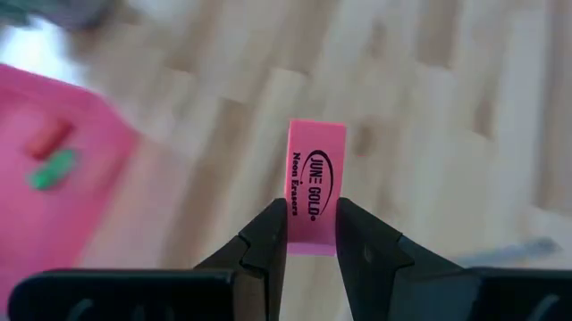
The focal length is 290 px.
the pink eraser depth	10 cm
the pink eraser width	2 cm
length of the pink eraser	5 cm
